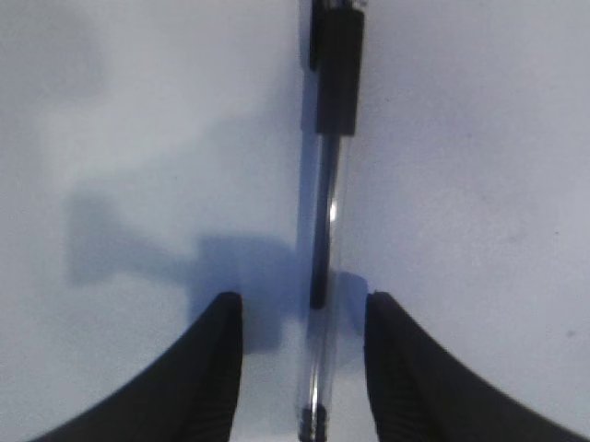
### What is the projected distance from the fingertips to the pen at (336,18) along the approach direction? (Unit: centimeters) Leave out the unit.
1.9

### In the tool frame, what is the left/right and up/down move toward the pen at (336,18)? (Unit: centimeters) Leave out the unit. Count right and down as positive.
0.8, -7.6

